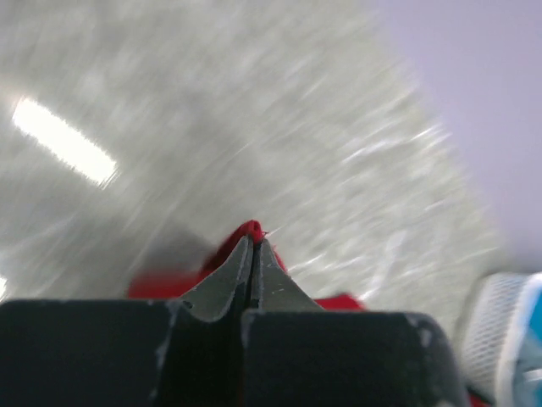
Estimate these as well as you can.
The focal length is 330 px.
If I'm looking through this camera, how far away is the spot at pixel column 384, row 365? It's about 3.0 cm away.
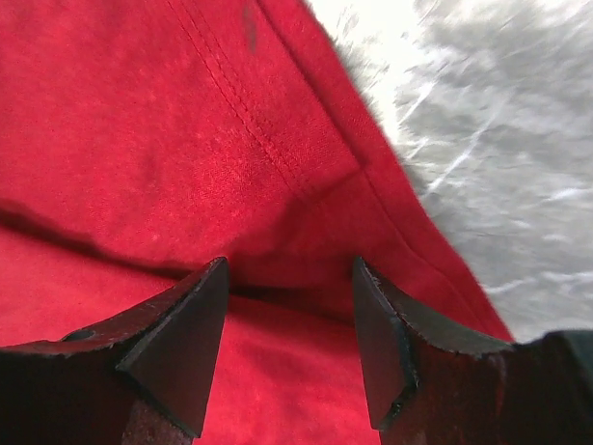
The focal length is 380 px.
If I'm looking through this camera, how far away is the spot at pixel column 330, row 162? It's about 13.9 cm away.
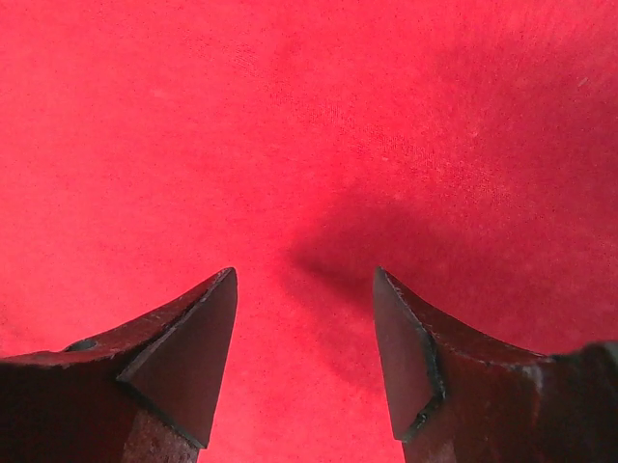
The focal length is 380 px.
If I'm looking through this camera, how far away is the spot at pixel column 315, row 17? It's about 12.6 cm away.
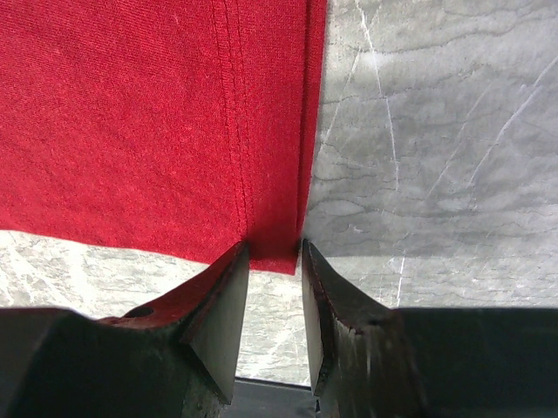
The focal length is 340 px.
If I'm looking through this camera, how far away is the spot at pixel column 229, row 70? It's about 10.0 cm away.
